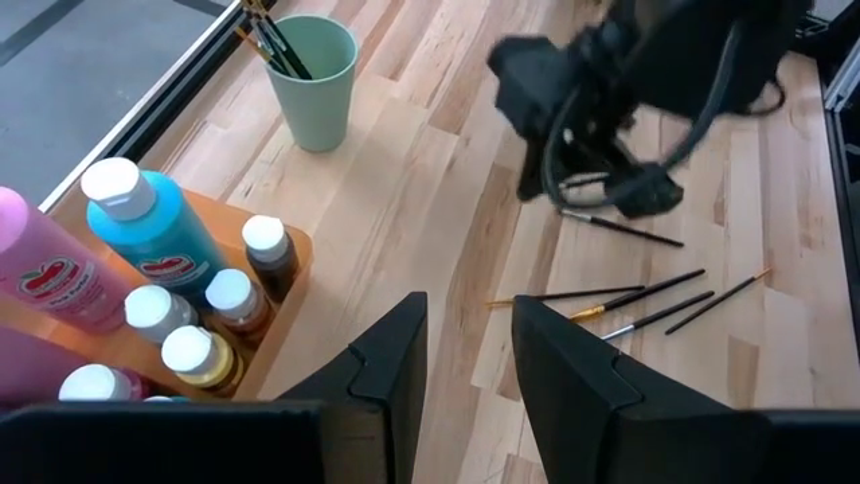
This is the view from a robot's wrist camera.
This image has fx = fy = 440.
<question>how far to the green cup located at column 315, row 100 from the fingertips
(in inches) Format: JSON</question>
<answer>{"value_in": 12.6}</answer>
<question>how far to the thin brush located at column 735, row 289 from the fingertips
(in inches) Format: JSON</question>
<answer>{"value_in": 17.6}</answer>
